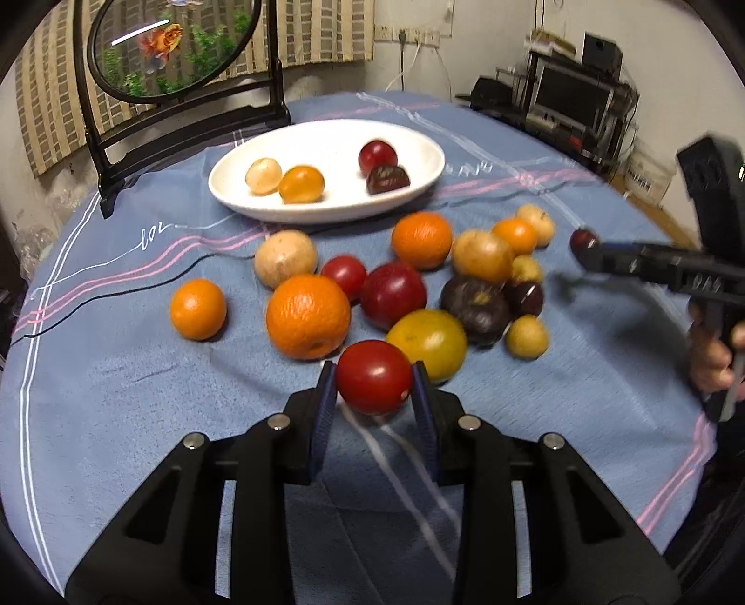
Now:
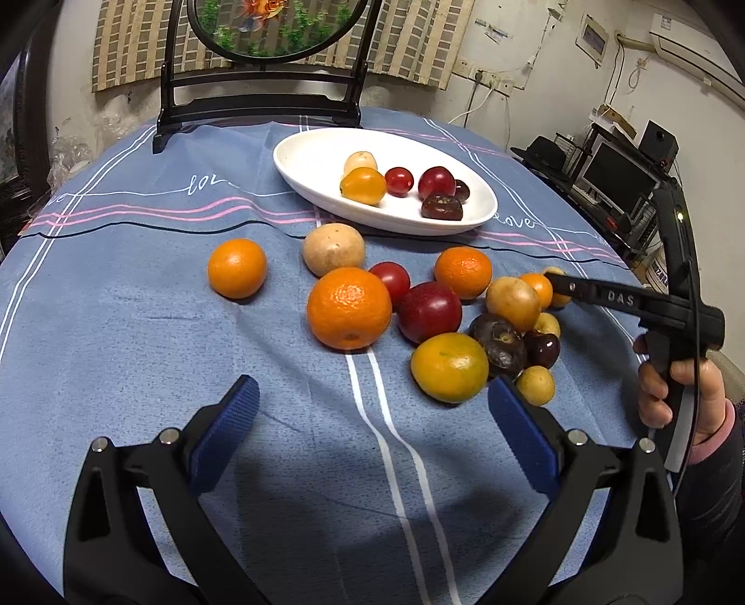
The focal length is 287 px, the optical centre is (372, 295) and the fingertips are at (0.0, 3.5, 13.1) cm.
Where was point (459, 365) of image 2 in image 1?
[428, 345]
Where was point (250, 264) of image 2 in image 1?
[207, 302]
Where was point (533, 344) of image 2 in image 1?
[514, 295]
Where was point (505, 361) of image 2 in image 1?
[484, 322]
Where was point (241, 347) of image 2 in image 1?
[219, 383]
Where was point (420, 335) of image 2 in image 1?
[388, 321]
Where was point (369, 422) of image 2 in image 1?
[357, 424]
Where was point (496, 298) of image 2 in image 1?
[461, 257]
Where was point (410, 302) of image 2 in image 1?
[368, 290]
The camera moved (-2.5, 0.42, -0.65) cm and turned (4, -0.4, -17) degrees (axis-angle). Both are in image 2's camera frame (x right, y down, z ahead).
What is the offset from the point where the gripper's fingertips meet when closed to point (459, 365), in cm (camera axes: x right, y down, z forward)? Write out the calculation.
In image 1: (428, 345)
Lens distortion: too large to triangulate
Depth ≈ 13.3 cm
Right of the camera ≈ 4.3 cm
Down from the camera ≈ 3.4 cm
From the fingertips = (right, down, depth) − fingertips = (4.3, 3.4, 13.3) − (0.0, 3.5, 13.1) = (4.3, -0.1, 0.2) cm
If I closed now, would that point be between the fingertips? maybe
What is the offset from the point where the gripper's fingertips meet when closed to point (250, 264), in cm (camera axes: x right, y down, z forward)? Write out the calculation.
In image 1: (207, 302)
Lens distortion: too large to triangulate
Depth ≈ 15.8 cm
Right of the camera ≈ -7.2 cm
Down from the camera ≈ -1.8 cm
From the fingertips = (right, down, depth) − fingertips = (-7.2, -1.8, 15.8) − (0.0, 3.5, 13.1) = (-7.2, -5.3, 2.7) cm
If I closed now, would that point be between the fingertips? no
